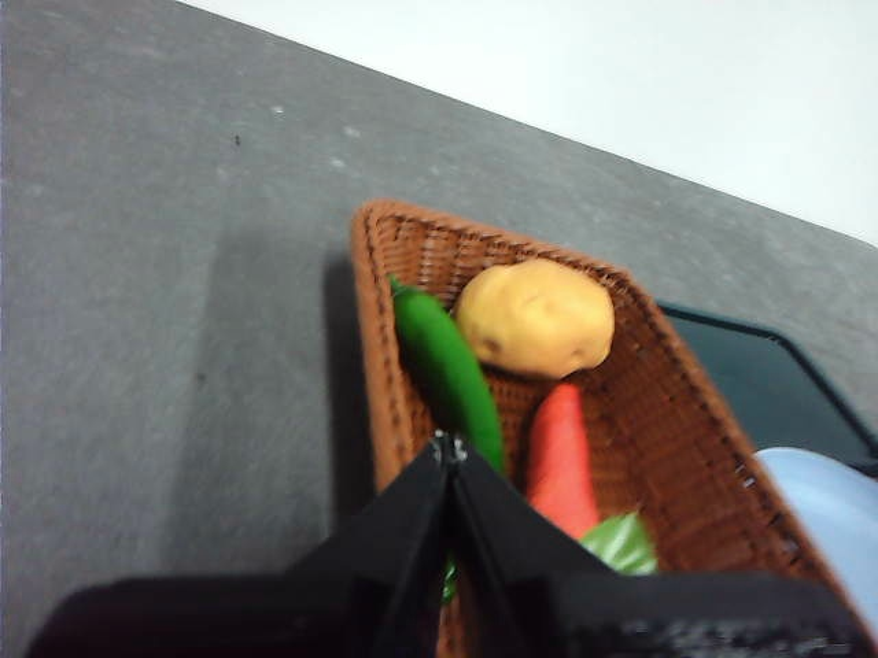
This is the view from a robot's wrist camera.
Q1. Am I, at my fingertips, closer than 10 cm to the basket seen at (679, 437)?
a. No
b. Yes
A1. a

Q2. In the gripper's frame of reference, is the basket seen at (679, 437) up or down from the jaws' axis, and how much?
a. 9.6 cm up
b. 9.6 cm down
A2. b

